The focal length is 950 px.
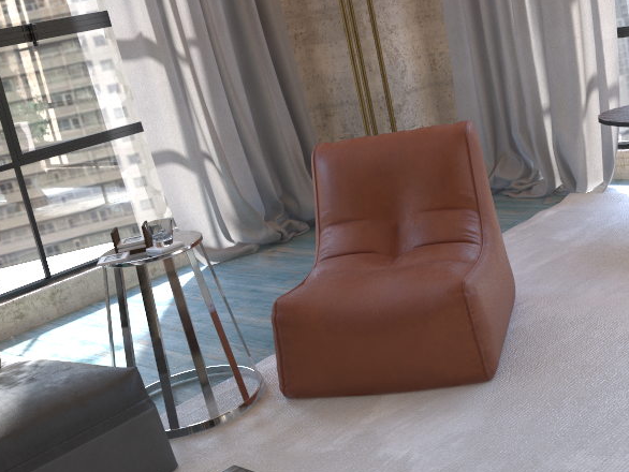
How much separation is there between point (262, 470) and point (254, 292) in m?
1.89

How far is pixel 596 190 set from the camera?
5186 mm

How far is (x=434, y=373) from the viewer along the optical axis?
10.2 ft

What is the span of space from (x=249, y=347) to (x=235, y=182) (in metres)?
1.67

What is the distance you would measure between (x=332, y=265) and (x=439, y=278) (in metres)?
0.54

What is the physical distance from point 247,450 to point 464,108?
3.24 meters

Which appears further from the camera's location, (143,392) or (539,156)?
(539,156)

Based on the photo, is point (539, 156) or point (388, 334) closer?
point (388, 334)

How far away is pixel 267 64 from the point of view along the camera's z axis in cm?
560

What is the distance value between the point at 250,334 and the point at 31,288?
4.80 feet

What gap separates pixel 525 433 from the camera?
8.93 feet

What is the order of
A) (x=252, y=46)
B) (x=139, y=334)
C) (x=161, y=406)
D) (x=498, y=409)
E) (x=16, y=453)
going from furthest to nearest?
(x=252, y=46) → (x=139, y=334) → (x=161, y=406) → (x=498, y=409) → (x=16, y=453)

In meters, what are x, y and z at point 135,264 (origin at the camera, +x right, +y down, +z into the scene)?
(-0.59, 0.09, 3.18)

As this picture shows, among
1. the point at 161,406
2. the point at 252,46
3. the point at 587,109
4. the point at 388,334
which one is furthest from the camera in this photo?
the point at 252,46

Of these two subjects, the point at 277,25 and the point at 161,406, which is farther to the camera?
the point at 277,25

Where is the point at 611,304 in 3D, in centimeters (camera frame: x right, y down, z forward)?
(111, 26, 352)

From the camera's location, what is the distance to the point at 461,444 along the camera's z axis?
108 inches

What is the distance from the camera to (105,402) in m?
2.85

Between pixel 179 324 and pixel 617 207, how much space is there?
226 cm

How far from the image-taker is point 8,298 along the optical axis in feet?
16.1

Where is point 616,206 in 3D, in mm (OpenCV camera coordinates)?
(1550, -151, 4792)

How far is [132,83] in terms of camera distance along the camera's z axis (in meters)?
5.14

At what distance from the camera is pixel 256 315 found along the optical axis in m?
4.35
